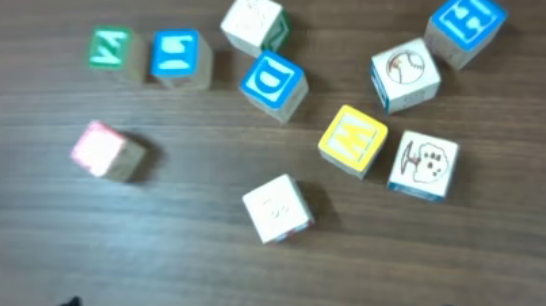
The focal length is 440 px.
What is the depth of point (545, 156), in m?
0.254
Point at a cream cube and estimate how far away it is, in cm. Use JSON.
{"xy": [405, 77], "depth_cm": 25.2}
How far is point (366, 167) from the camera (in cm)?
25.4
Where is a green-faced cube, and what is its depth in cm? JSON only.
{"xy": [119, 50], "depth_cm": 30.0}
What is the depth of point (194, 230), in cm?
29.5
